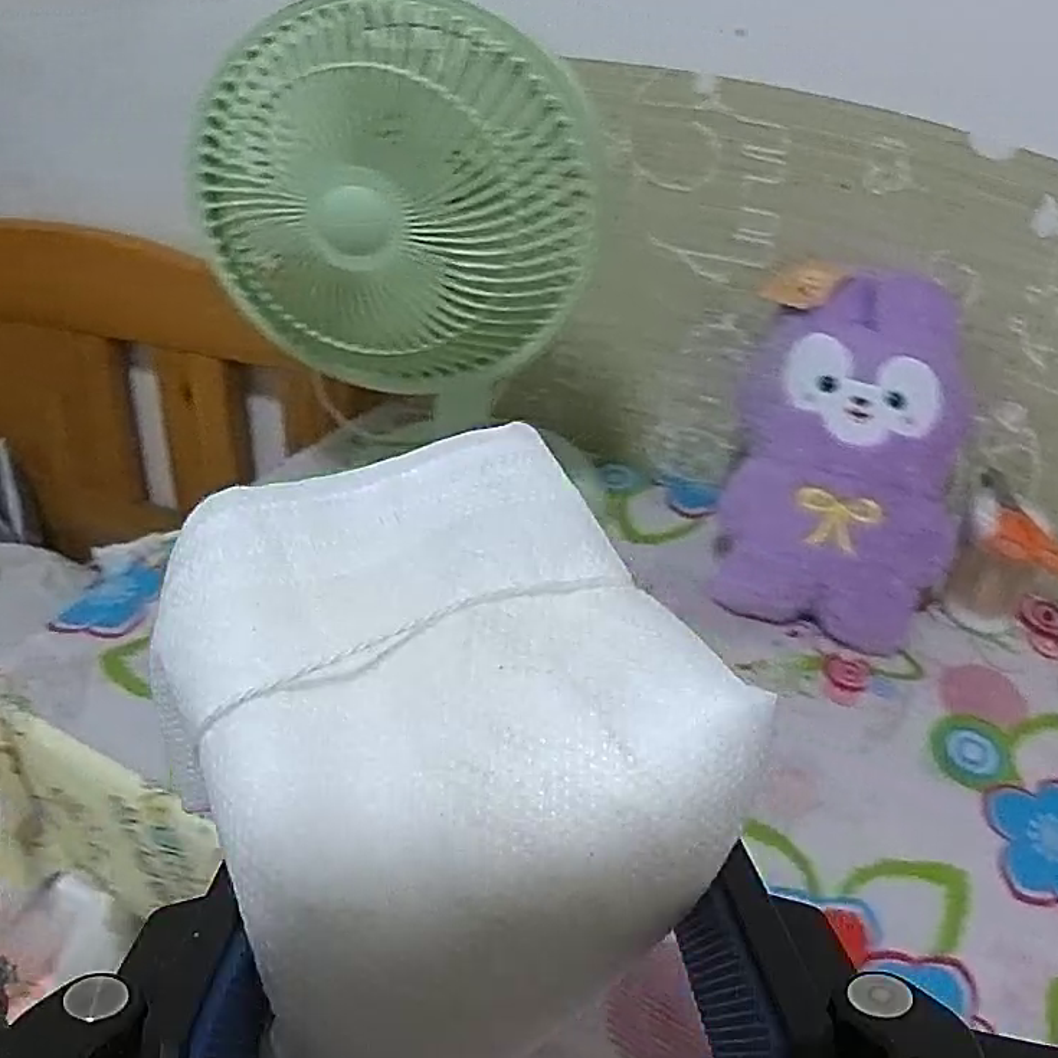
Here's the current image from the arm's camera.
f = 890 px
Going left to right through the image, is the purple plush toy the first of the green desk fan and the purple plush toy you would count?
No.
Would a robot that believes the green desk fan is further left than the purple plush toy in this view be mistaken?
No.
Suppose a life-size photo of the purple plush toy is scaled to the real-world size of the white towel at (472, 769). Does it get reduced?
Yes.
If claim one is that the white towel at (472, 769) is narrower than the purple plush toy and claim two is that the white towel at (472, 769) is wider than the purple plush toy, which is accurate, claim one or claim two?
Claim one.
